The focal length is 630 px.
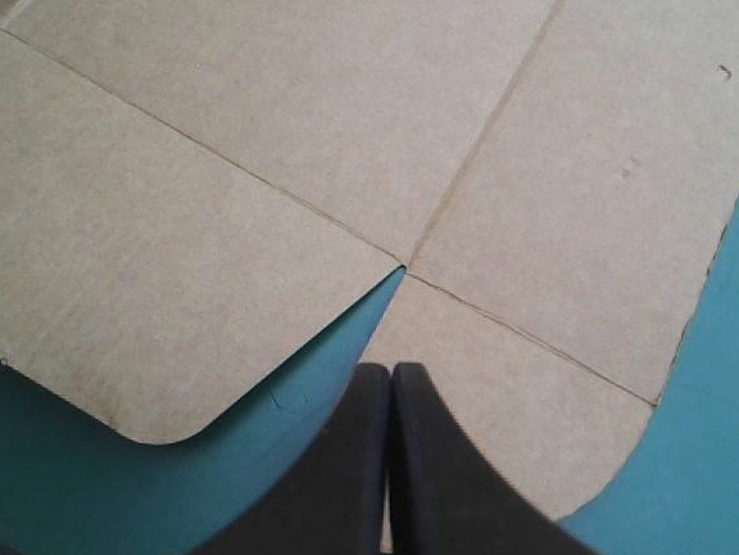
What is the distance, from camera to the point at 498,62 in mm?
253

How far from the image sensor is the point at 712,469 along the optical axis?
0.694 feet

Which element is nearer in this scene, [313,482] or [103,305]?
[313,482]

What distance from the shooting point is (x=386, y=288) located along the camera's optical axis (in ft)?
0.74

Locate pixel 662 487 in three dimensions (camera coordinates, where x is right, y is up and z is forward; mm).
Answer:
(94, -67, 208)

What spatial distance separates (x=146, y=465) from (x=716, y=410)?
0.19 m

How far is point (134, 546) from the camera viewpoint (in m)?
0.20

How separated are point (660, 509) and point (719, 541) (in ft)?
0.07

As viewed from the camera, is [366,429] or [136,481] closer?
[366,429]

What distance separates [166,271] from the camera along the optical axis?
23.1 centimetres

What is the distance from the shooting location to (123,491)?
8.15 inches

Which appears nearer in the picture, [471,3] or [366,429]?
[366,429]

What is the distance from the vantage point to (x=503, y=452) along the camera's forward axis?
0.690ft

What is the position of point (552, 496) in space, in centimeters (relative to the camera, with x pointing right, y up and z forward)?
(5.8, -6.9, 20.5)

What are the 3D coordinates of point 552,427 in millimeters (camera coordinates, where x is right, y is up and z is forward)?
(61, -49, 213)

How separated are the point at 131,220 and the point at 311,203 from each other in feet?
0.22

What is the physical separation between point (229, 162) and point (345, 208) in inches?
1.91

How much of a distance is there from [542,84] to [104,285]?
0.18m

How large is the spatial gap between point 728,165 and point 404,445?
0.708 ft

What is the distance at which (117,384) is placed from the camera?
212 millimetres

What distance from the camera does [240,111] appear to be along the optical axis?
24.0 centimetres
